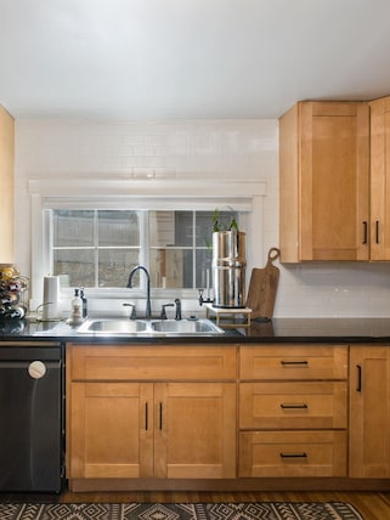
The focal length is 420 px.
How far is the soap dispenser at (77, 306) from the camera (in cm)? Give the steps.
Edges: (76, 288), (76, 324)
Actual size ≈ 22.3 cm
Apparent size = 324 - 288 = 36 px
Depth = focal length · actual size / apparent size = 420 · 22.3 / 36 = 260.2 cm
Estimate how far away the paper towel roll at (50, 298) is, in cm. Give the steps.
Edges: (51, 275), (50, 320)
Actual size ≈ 29.3 cm
Apparent size = √((51 - 50)² + (320 - 275)²) = 45 px
Depth = focal length · actual size / apparent size = 420 · 29.3 / 45 = 273.5 cm
